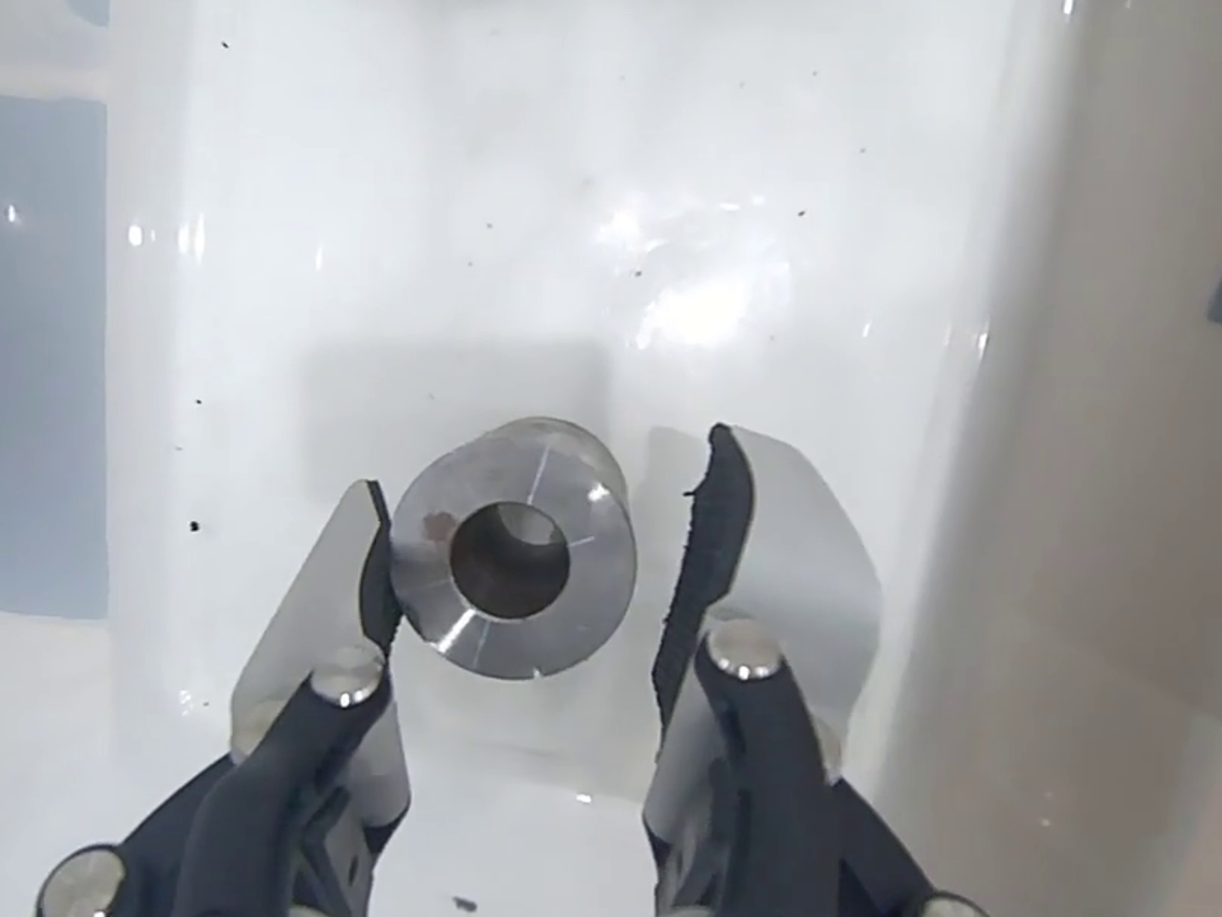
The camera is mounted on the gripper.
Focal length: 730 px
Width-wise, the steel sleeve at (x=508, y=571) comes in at 3.7 cm.
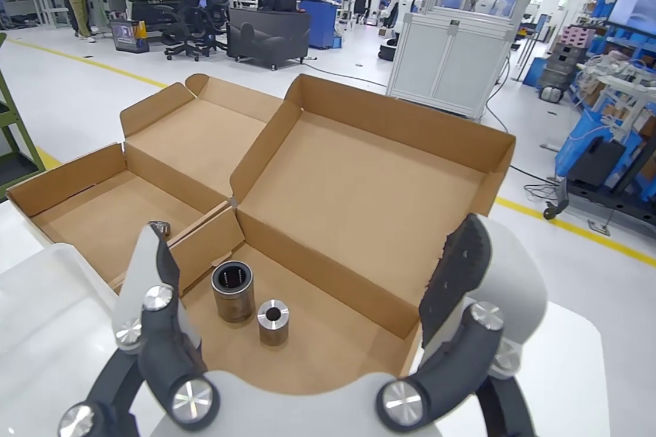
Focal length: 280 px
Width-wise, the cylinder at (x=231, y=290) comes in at 4.7 cm.
